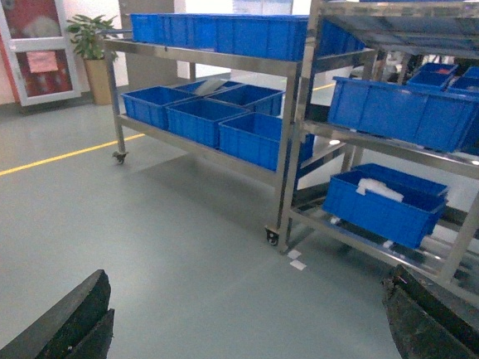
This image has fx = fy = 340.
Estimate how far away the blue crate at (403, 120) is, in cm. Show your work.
True span ≈ 17.3 cm
Edges: (400, 139), (410, 86)
Span in pixels = √((410 - 400)² + (139 - 86)²) = 54 px
Distance from the camera = focal length · true span / span in pixels = 340 · 17.3 / 54 = 108.9 cm
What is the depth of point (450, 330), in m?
0.078
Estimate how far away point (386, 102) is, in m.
1.158
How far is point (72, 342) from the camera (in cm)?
7.9
